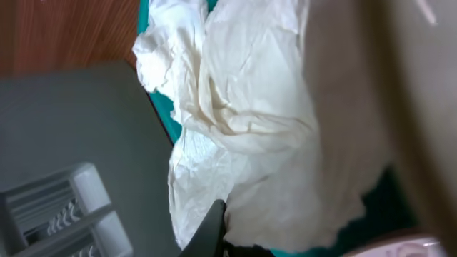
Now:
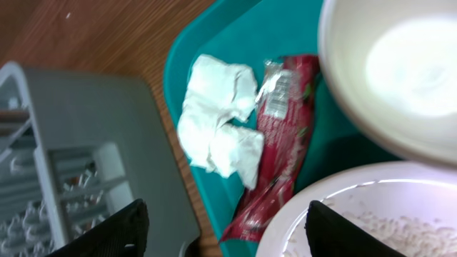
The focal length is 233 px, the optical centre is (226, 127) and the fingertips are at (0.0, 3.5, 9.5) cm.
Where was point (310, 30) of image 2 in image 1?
out of view
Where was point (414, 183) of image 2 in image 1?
out of view
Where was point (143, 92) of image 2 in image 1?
[129, 75]
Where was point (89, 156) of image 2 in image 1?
[68, 185]
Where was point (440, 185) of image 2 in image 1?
out of view
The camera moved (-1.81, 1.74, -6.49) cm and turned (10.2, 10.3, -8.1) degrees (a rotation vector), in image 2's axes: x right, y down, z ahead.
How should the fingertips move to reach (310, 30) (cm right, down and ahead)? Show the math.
In image 1: out of view, so can't triangulate
Depth ≈ 15.8 cm
Right of the camera = (x - centre x) · depth / focal length = (310 - 226) · 15.8 / 233 = 5.7 cm
Down from the camera = (y - centre y) · depth / focal length = (30 - 127) · 15.8 / 233 = -6.6 cm
Offset = (right, down, depth) - fingertips = (5.7, -6.6, 15.8) - (0.0, 3.5, 9.5) = (5.7, -10.1, 6.3) cm
Between the fingers? no
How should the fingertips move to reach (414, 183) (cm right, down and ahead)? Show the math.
In image 1: out of view, so can't triangulate
Depth ≈ 11.8 cm
Right of the camera ≈ 9.7 cm
Down from the camera ≈ 2.9 cm
Offset = (right, down, depth) - fingertips = (9.7, 2.9, 11.8) - (0.0, 3.5, 9.5) = (9.7, -0.6, 2.3) cm
Between the fingers? no
